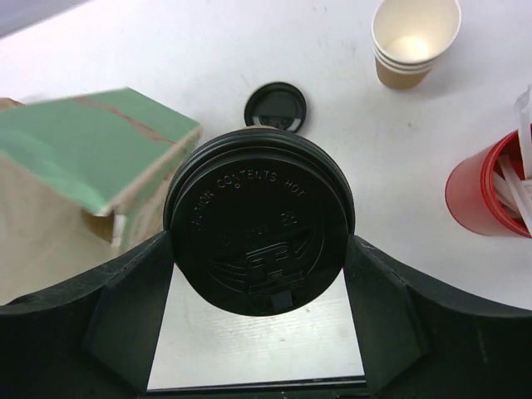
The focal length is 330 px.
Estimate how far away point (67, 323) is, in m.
0.07
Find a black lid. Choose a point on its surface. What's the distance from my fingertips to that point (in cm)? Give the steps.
Where the fingertips would meet: at (257, 239), depth ≈ 14.9 cm
Black lid: at (278, 105), depth ≈ 48.6 cm
Ahead = object depth - fingertip depth = 48.6 - 14.9 = 33.7 cm
Right of the fingertips ≈ 2.3 cm
Down from the fingertips ≈ -15.6 cm
Total distance = √(ahead² + right² + down²) = √(33.7² + 2.3² + (-15.6)²) = 37.2 cm
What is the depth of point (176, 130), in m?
0.32
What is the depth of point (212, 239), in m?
0.14
